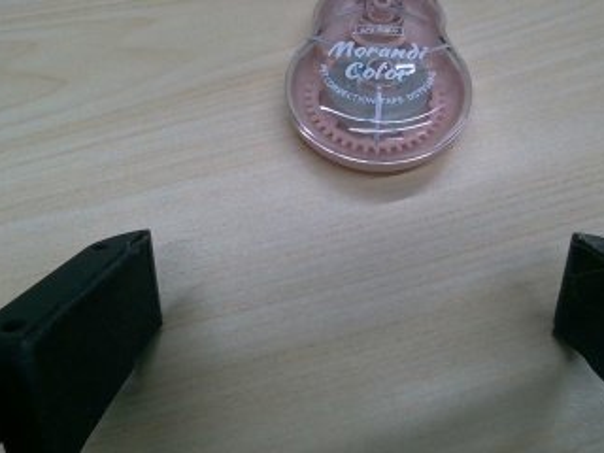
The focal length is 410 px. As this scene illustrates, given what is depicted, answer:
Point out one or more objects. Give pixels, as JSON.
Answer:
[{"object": "pink clear correction-tape dispenser", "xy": [378, 89]}]

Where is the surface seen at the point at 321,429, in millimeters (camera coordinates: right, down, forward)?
(4, 43, 87)

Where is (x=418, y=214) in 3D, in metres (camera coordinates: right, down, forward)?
(0.031, -0.003, 0.108)

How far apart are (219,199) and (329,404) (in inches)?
2.34

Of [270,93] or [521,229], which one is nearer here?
[521,229]

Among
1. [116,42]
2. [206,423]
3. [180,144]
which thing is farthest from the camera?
[116,42]

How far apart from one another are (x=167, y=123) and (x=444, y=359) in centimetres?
10.2

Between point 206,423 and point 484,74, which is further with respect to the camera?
point 484,74

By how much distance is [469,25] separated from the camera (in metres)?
0.14

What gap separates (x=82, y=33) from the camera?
0.15m

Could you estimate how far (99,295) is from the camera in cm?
6.8

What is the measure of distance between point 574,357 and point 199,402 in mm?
86

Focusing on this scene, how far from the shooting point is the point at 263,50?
0.453ft

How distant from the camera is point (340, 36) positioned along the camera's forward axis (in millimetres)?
116

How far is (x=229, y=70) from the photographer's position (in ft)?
0.44

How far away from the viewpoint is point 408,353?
9.3 cm

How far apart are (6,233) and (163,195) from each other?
0.137 feet

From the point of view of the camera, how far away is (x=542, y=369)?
9.0 cm
